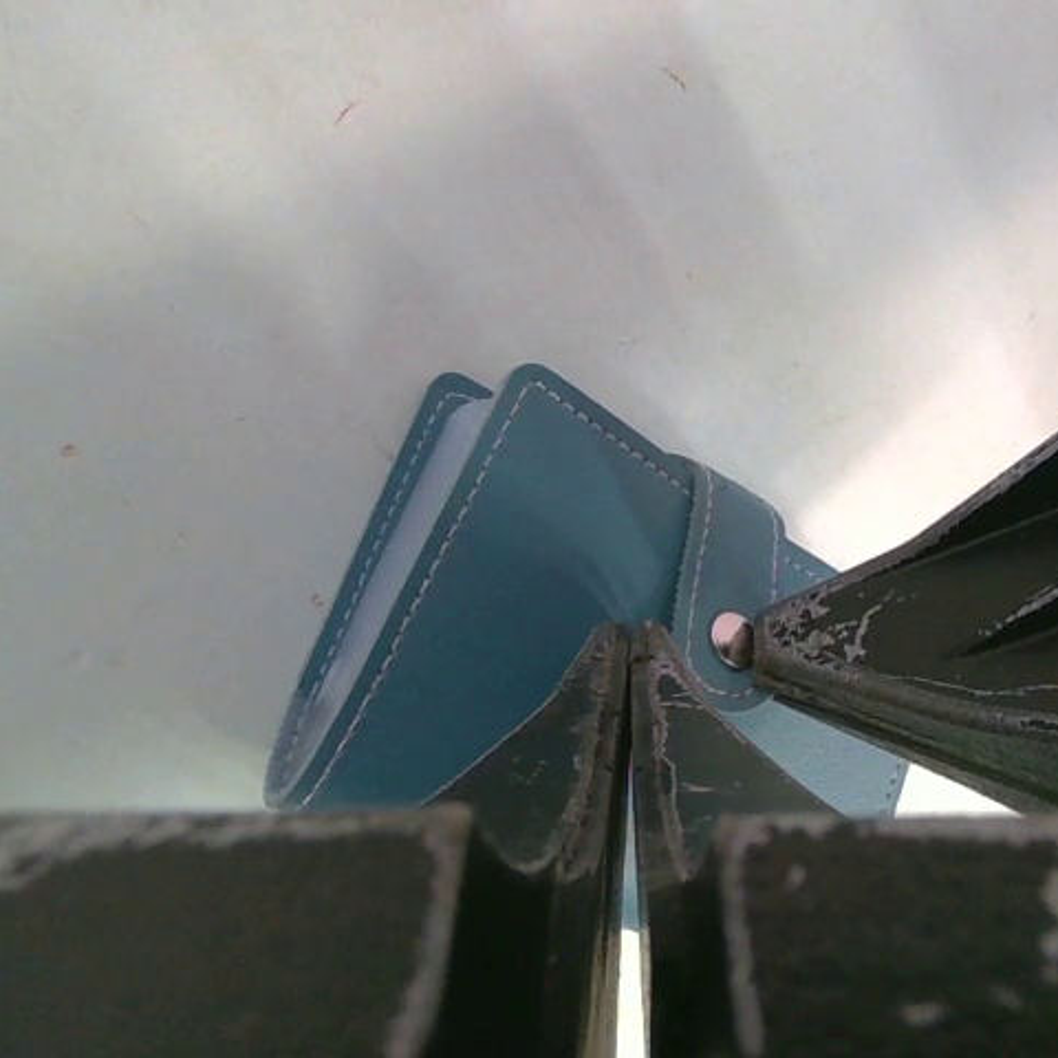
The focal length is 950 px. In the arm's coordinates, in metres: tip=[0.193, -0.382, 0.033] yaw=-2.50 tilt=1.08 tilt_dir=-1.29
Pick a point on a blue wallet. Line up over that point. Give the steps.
Blue wallet: at (552, 530)
Going straight down, the gripper lands at: (551, 642)
Error right in the picture ~ -0.012 m
Error up in the picture ~ 0.018 m
Picture right, in the arm's axes = (cos(yaw), sin(yaw)) = (cos(-2.50), sin(-2.50)) = (-0.801, -0.598)
Picture up, in the arm's axes = (-sin(yaw), cos(yaw)) = (0.598, -0.801)
Move = error right * picture right + error up * picture up = -0.012 * (-0.801, -0.598) + 0.018 * (0.598, -0.801) = (0.020, -0.007) m
Target = tip + move = (0.193, -0.382) + (0.020, -0.007) = (0.213, -0.389) m
Distance to move = sqrt(0.020**2 + (-0.007)**2) = 0.021 m
Lined up to begin with (within 0.02 m)? 0.021 >= 0.02, so no
